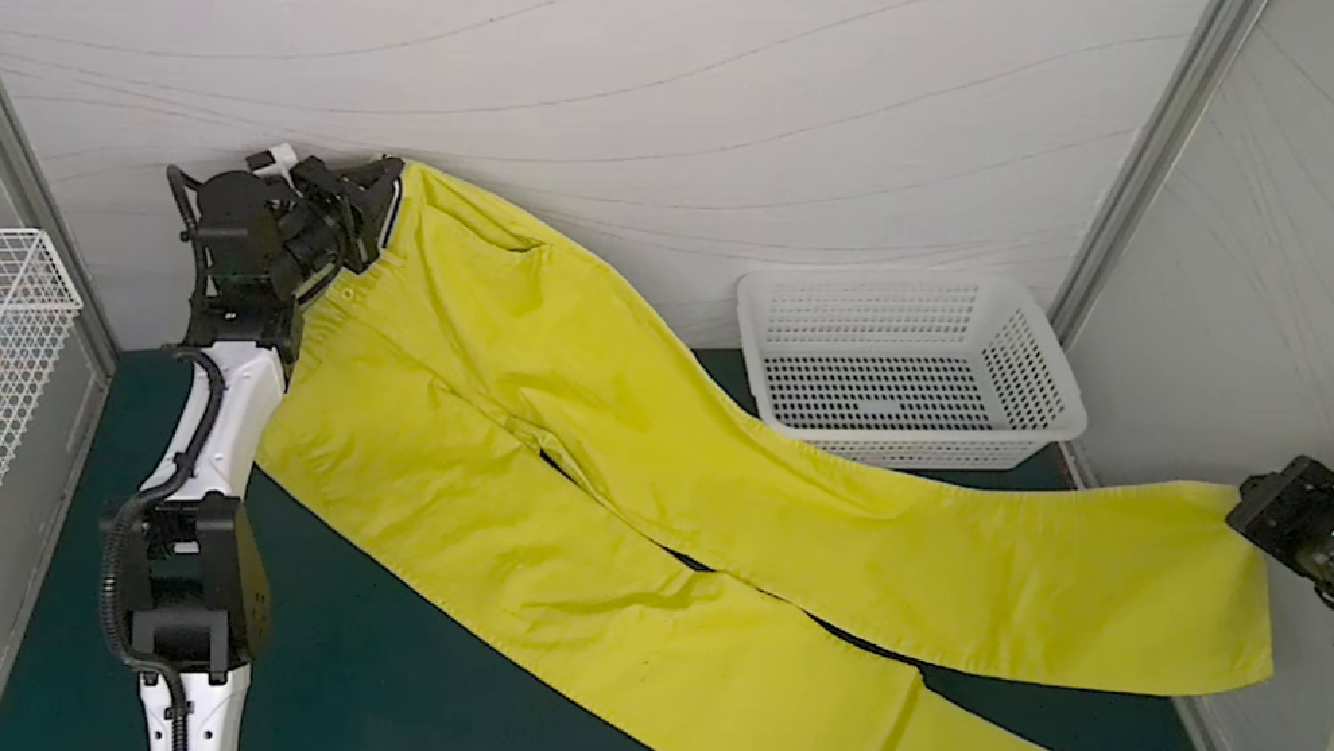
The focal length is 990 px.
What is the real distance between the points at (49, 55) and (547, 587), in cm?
71.8
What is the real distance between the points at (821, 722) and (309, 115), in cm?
78.9
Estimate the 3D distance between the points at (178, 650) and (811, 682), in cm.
59.5
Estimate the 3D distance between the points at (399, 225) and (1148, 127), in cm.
78.1
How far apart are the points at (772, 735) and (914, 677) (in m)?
0.14
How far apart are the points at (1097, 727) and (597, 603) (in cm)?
48.8
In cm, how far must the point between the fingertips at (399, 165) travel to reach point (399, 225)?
5.7
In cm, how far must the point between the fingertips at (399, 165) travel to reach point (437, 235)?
7.5
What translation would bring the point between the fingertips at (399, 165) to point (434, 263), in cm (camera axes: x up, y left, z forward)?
-9.0, -3.1, 2.7
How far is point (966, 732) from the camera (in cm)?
92.6
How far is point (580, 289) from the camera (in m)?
1.01
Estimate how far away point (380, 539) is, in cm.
106.6
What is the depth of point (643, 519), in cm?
107.0
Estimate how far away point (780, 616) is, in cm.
99.4
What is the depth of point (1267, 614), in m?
0.77
